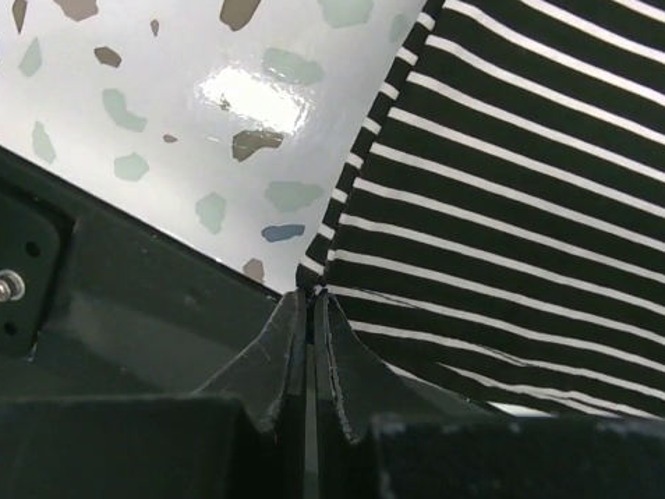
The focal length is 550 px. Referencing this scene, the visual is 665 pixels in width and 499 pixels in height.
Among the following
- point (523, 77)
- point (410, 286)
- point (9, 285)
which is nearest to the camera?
point (523, 77)

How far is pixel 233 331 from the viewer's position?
21.6 cm

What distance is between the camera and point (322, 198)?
0.640 ft

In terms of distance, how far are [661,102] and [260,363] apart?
14.4 centimetres

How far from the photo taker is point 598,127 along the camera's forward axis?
0.167 meters

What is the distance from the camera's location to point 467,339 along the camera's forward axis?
192mm

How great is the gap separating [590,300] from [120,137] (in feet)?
0.571

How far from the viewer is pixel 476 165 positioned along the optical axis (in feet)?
0.572

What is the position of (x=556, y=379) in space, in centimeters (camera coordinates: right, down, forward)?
(7.8, 4.5, 19.2)

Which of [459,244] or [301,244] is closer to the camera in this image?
[459,244]

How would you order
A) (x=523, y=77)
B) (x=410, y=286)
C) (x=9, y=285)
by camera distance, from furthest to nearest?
(x=9, y=285)
(x=410, y=286)
(x=523, y=77)

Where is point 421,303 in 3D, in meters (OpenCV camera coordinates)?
(0.030, 0.018, 0.189)

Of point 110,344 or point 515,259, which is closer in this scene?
point 515,259

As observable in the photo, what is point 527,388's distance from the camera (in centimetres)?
19.4

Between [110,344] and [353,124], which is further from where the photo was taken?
[110,344]

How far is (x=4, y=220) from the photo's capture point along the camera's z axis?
20.8cm

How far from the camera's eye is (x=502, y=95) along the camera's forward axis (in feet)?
0.551

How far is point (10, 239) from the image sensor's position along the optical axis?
0.210 meters

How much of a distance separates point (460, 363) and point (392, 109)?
90 millimetres

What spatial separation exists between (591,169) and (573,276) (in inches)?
1.39

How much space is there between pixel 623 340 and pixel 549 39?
0.101 meters

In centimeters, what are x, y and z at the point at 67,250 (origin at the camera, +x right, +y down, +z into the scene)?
(-10.6, 0.0, 21.6)

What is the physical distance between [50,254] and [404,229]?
0.137 metres
